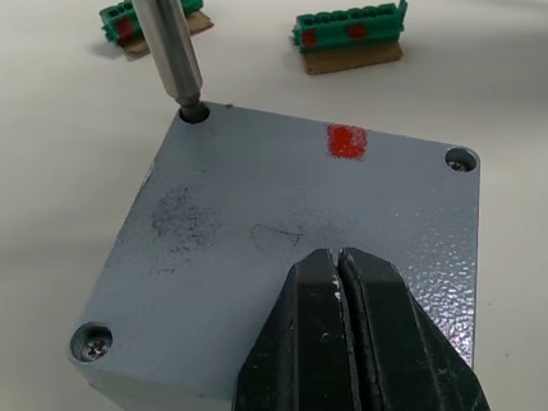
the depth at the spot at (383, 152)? roughly 4.5 inches
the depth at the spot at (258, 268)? roughly 3.9 inches
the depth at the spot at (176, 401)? roughly 3.7 inches
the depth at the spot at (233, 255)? roughly 3.9 inches
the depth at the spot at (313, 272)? roughly 3.3 inches
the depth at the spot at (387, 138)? roughly 4.6 inches
